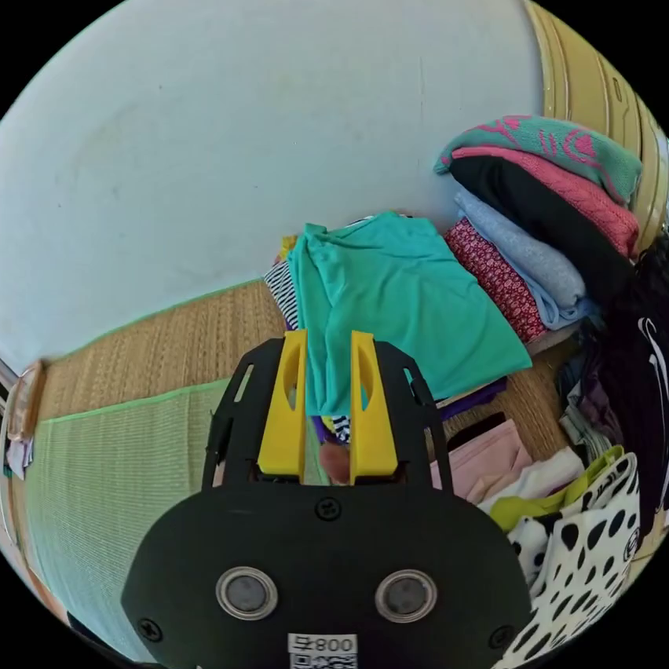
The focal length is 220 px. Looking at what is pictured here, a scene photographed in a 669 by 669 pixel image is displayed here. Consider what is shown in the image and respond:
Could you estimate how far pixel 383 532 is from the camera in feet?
0.13

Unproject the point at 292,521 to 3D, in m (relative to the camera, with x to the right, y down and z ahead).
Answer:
(-0.010, 0.045, 0.040)

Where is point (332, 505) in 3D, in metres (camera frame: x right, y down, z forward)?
(0.000, 0.043, 0.046)

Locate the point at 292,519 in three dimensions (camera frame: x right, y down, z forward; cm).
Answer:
(-1.0, 4.4, 4.1)

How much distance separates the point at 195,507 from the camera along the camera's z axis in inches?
1.54

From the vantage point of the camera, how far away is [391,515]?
4.2 cm

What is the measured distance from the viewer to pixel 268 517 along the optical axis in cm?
4.1

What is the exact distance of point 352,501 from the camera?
0.149 ft

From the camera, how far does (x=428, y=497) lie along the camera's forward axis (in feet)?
0.15

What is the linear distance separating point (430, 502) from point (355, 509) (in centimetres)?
2.0

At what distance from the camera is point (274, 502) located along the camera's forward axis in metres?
0.04

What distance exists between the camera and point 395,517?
42mm

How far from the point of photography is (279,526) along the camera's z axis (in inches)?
1.53
